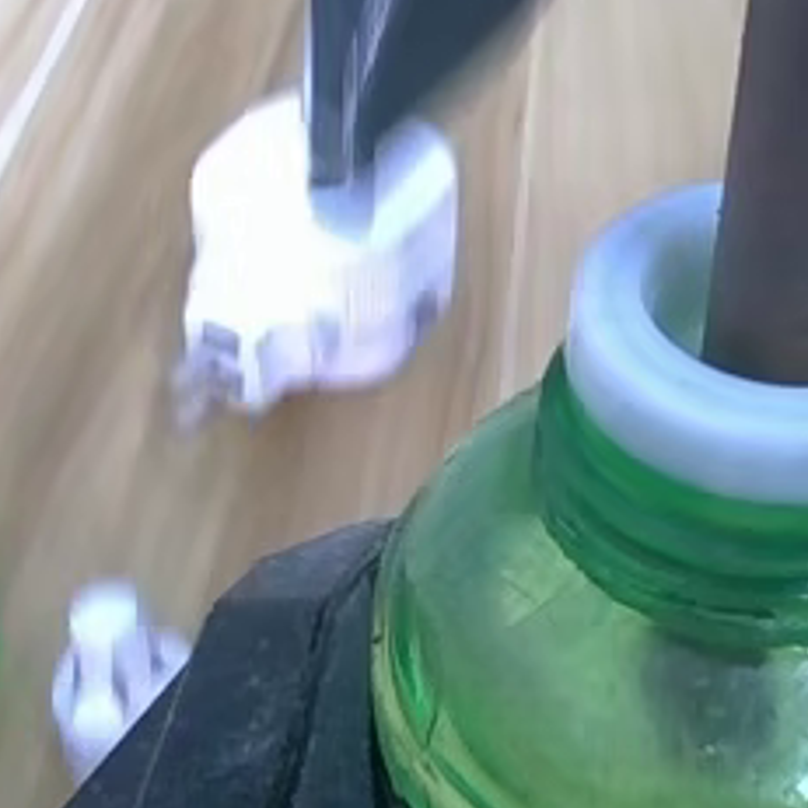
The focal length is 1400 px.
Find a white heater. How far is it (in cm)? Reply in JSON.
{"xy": [323, 267], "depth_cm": 31.2}
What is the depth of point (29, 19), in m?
0.416
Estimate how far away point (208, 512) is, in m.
0.297
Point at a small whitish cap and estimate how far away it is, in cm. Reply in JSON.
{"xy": [117, 669], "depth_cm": 26.1}
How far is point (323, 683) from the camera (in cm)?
7.2
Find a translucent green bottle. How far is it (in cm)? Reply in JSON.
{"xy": [687, 736], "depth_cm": 7.3}
